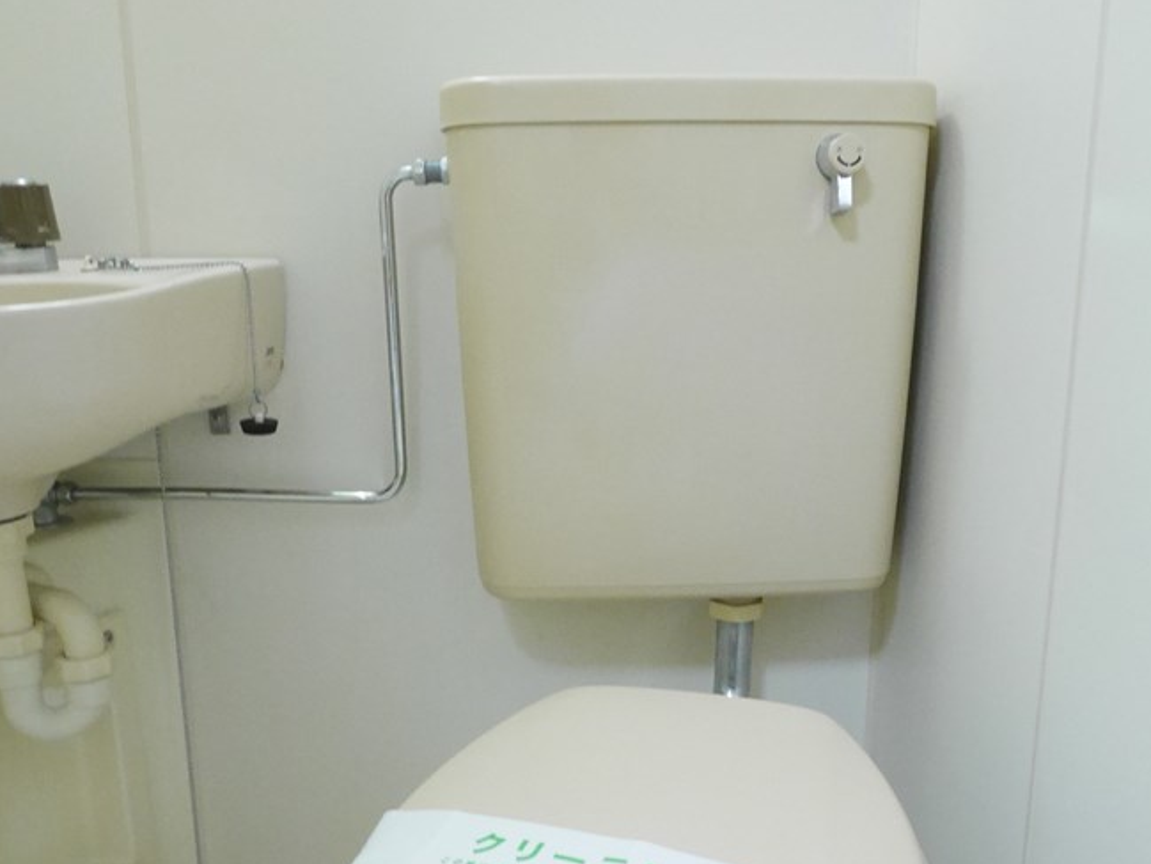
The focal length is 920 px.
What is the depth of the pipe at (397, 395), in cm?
86.7
